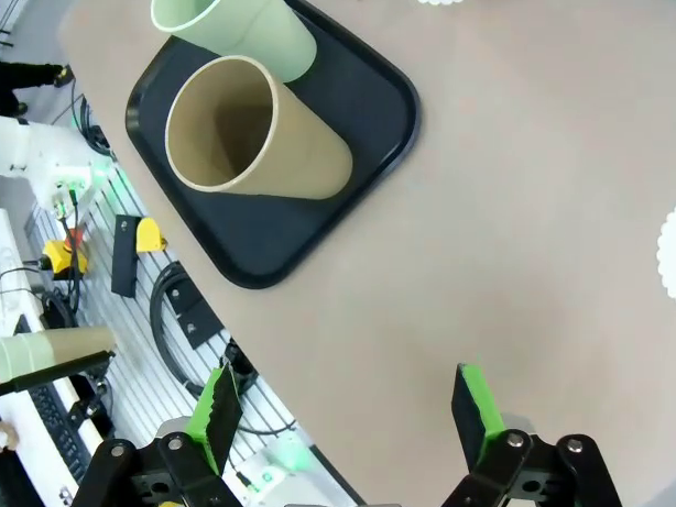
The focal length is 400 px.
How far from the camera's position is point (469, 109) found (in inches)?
12.68

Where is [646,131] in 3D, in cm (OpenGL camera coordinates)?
(26.9, 10.9, -26.3)

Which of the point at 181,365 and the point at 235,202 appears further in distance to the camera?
the point at 181,365

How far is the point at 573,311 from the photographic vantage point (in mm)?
294

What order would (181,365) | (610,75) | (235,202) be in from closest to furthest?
(610,75)
(235,202)
(181,365)

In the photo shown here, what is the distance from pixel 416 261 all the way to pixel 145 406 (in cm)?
61.2

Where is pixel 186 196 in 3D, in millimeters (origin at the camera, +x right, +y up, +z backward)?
(-172, 66, -428)

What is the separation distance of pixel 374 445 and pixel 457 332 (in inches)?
5.55

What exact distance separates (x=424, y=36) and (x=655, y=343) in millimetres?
351

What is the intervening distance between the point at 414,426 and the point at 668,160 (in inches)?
13.36

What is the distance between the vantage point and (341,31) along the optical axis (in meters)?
0.35

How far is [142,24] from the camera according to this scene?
47.4 centimetres

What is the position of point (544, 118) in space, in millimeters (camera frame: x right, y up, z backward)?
(177, 117, -298)

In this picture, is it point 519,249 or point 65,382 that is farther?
point 65,382

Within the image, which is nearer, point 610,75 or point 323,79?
point 610,75

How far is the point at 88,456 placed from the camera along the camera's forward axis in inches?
25.91

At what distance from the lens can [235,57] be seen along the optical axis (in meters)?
0.22

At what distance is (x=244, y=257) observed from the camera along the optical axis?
0.40 metres

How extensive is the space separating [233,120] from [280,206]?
11.6 centimetres

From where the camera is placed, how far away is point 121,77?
48.4 centimetres

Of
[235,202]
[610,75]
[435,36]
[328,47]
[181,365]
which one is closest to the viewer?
[610,75]

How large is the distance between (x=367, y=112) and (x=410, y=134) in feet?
0.16

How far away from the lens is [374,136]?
1.143 ft
